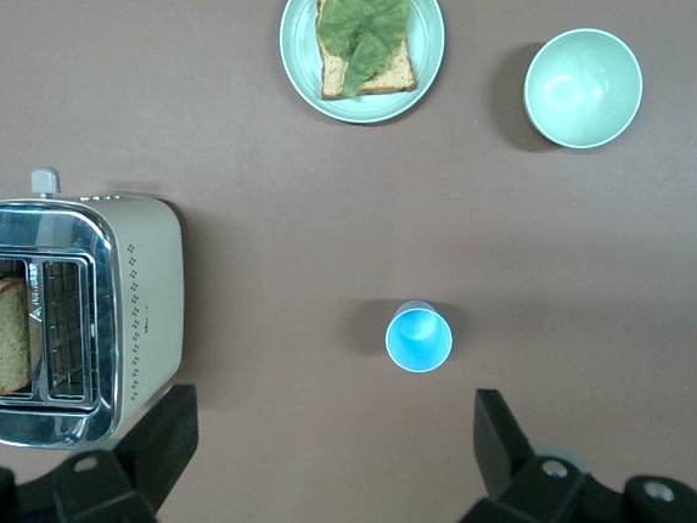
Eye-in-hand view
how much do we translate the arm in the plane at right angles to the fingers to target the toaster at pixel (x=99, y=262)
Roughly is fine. left by 24 cm, up by 1 cm
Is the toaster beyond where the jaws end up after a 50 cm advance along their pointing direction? no
